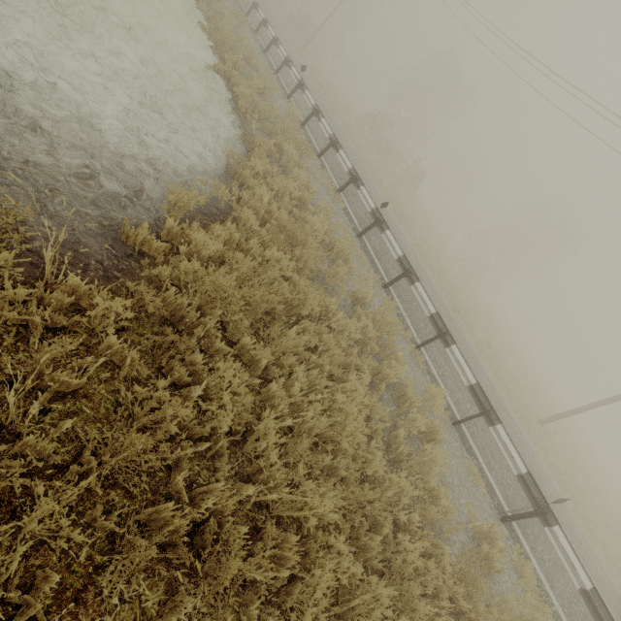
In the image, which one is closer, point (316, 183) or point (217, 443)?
point (217, 443)

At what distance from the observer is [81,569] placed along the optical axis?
76.0 inches

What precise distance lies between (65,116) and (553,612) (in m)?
11.5

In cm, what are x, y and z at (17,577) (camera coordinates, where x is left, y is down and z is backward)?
(154, 140, -163)

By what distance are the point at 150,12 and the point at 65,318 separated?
35.3 feet

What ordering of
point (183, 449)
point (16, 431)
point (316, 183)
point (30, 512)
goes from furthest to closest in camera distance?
1. point (316, 183)
2. point (183, 449)
3. point (16, 431)
4. point (30, 512)

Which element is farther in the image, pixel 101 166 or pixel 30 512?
pixel 101 166

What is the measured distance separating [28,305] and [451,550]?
19.9 ft

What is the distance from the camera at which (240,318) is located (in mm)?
3721

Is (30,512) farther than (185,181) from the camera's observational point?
No

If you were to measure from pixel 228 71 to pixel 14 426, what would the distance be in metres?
10.4

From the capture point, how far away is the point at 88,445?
7.19 feet

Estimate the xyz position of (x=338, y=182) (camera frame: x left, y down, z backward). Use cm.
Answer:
(-102, -473, -1150)

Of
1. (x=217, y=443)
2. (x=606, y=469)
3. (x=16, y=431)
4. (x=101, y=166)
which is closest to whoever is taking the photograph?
(x=16, y=431)

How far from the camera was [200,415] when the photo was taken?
2.92 m

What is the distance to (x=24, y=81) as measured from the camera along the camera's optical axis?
150 inches

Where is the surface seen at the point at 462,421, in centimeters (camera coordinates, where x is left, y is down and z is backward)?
(-356, 260, -727)

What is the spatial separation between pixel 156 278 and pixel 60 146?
1963mm

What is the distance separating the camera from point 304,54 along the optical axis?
94.7ft

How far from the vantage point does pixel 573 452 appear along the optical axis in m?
21.6

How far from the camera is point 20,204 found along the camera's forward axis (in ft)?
9.50

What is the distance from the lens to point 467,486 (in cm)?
628
